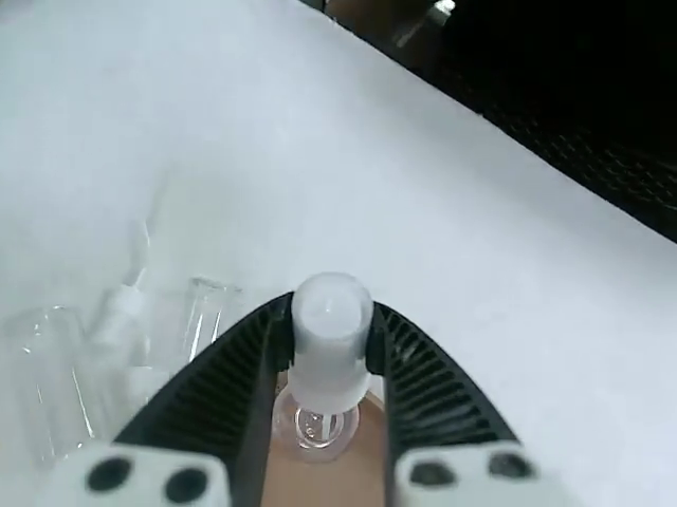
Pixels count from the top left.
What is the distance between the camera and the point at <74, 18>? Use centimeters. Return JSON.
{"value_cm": 46.4}
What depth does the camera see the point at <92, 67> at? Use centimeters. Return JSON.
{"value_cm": 44.0}
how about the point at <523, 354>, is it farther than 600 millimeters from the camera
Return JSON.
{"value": false}
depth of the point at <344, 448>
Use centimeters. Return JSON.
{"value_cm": 30.9}
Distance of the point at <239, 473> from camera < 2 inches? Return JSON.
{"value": false}
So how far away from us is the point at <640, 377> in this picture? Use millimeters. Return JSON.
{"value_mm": 366}
